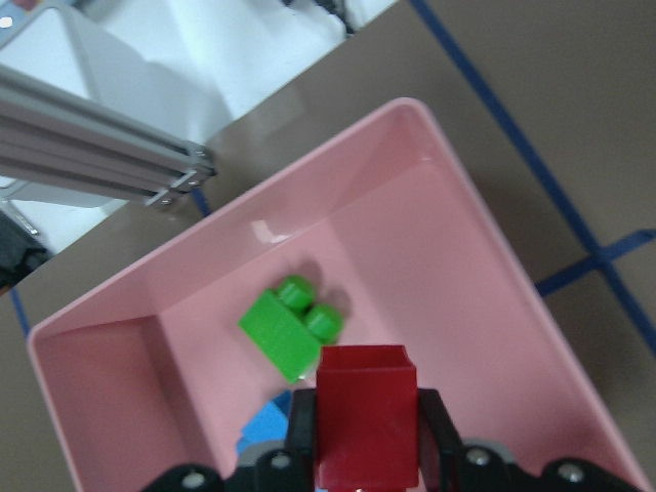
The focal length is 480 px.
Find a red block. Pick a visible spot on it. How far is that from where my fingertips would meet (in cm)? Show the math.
Where the fingertips would meet: at (365, 417), depth ~ 16.0 cm
Red block: at (365, 383), depth ~ 13.5 cm
Forward = object depth - fingertip depth = 13.5 - 16.0 = -2.5 cm
Right of the fingertips ~ -0.2 cm
Down from the fingertips ~ -1.9 cm
Total distance = sqrt(forward**2 + right**2 + down**2) = sqrt((-2.5)**2 + (-0.2)**2 + (-1.9)**2) = 3.1 cm
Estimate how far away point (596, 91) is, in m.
0.318
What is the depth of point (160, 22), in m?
0.531
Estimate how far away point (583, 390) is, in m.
0.220
